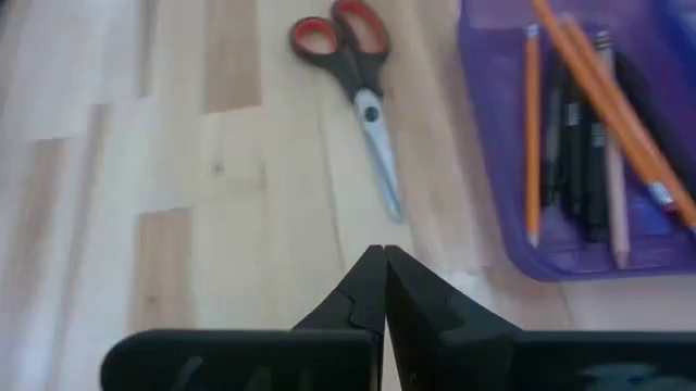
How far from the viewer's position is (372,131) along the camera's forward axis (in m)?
0.25

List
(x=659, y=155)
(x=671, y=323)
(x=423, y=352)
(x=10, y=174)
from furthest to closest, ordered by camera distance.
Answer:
(x=10, y=174) > (x=659, y=155) > (x=671, y=323) > (x=423, y=352)

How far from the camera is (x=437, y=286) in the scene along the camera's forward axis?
0.08m

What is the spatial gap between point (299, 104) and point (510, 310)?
0.20m

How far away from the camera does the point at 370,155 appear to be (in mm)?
244

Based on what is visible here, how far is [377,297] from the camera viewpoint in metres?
0.07

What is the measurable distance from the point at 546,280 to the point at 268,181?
0.18 meters

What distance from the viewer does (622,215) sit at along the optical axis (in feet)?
0.68

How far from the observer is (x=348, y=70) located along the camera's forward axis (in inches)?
10.44

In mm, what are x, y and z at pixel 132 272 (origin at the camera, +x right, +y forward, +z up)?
(-137, 221, -47)

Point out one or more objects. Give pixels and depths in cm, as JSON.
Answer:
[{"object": "scissors", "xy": [364, 98], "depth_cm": 25.7}]

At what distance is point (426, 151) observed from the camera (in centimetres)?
24.4

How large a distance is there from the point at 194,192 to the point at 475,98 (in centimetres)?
20.8

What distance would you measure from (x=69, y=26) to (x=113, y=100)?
10.8cm

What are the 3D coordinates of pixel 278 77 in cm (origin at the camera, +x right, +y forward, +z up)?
(-5.5, 27.7, 9.5)

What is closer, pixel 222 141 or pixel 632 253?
pixel 632 253

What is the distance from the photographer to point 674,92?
0.23 m
